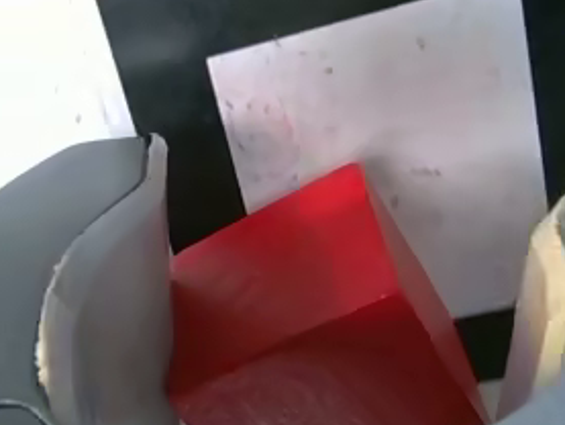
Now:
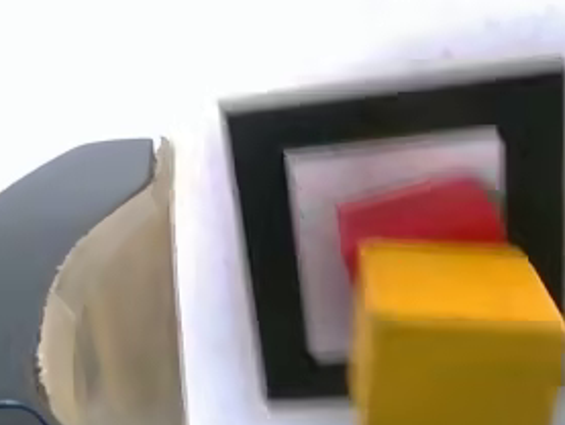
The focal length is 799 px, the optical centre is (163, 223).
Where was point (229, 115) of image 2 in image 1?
[109, 3]
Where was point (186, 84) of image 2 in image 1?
out of view
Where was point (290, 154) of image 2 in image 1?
[209, 50]
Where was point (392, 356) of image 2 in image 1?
moved
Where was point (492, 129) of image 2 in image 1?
out of view
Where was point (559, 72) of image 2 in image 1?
out of view
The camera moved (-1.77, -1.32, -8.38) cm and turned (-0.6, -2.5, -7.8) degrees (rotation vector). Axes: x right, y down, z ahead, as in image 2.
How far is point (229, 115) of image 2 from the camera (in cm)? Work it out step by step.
Same point in image 1: (109, 3)
Lens distortion: small
Without the rotation = (109, 3) rotated by (0.6, 2.5, 7.8) degrees = (175, -9)
Shift in y = -9 − 115 = -124 px
Pixels from centre = -9 − 223 = -232 px
Depth = (focal length × move down − pixels from centre × move ahead) ÷ shift = (799 × (-1.32) − (-232) × (-8.38)) ÷ (-124) = (-1054.68 − 1944.16) ÷ (-124) = -2998.84 ÷ (-124) = 24.2 cm
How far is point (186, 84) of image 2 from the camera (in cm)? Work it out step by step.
Same point in image 1: out of view, so can't triangulate
Depth ≈ 24.2 cm
